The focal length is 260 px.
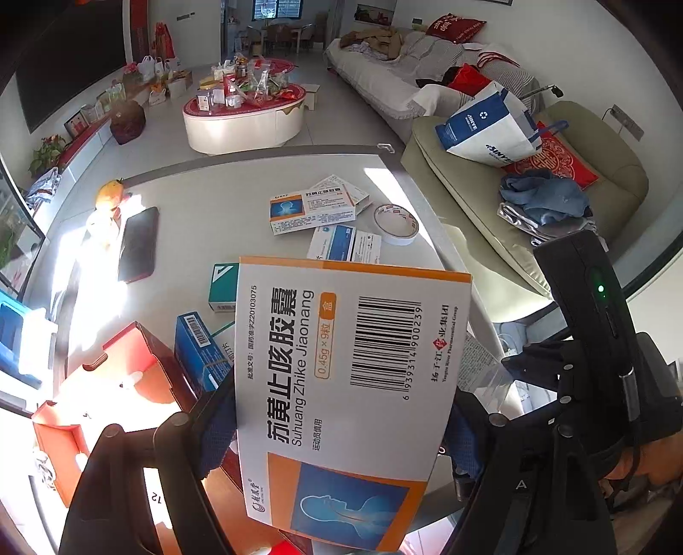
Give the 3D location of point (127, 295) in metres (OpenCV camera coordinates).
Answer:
(-0.326, 0.005, 0.310)

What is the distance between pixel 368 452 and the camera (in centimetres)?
7.7

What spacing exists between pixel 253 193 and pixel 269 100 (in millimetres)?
1142

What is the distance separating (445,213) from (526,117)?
54.1 centimetres

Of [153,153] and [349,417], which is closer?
[349,417]

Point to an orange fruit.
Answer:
(108, 191)

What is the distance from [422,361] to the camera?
7.5cm

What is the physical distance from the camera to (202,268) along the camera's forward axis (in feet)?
1.15

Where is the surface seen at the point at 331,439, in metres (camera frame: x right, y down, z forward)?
(-0.002, 0.050, 0.079)

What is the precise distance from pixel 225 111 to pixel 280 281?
145.8cm

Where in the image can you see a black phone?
[136, 243]

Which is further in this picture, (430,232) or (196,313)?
(430,232)

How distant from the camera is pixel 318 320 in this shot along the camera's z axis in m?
0.08

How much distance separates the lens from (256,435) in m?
0.09

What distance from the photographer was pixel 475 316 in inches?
14.64

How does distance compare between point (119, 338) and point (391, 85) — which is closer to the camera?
point (119, 338)

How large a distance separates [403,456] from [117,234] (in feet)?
1.81

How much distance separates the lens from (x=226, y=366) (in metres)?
0.23

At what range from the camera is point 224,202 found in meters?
0.42
